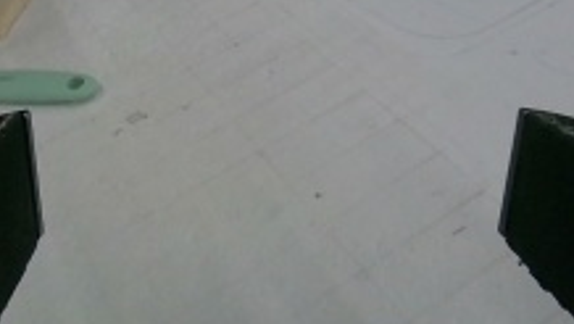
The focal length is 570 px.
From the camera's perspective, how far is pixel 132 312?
17.6 cm

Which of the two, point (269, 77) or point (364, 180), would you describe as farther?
point (269, 77)

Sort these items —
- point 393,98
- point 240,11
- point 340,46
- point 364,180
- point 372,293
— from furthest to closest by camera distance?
point 240,11 → point 340,46 → point 393,98 → point 364,180 → point 372,293

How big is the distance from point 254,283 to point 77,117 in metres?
0.110

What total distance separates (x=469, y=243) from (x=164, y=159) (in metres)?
0.108

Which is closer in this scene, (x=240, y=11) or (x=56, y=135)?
(x=56, y=135)

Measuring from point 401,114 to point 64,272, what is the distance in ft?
0.429

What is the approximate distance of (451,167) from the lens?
199 mm

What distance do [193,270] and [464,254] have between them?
0.082 m

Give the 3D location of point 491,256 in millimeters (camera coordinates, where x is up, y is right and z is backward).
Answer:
(-27, 58, -178)

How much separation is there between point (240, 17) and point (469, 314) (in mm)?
161

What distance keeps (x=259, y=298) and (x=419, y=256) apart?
0.162 ft

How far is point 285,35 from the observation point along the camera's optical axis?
0.250 m

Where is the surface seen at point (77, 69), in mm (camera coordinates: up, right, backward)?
(42, -97, -252)

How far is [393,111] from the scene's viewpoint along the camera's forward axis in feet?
0.710

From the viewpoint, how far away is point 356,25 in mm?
250

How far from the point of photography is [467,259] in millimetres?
178

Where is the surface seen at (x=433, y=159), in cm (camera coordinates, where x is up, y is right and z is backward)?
(0.1, 4.8, -20.1)

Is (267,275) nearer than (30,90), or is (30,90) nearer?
(267,275)

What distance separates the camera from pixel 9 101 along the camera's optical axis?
0.786 ft

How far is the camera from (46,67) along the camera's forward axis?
256 mm

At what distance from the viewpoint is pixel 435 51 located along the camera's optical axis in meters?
0.234

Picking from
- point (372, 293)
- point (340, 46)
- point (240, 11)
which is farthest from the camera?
point (240, 11)
